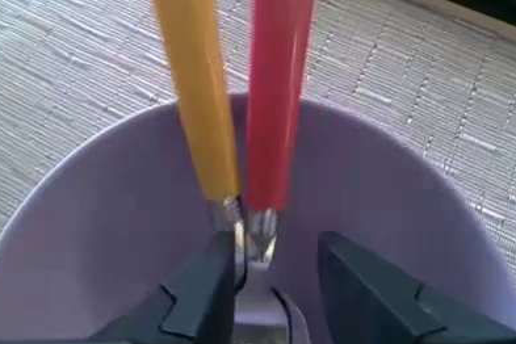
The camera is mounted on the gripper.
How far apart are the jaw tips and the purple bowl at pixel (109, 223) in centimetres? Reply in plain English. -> 6.8 centimetres.
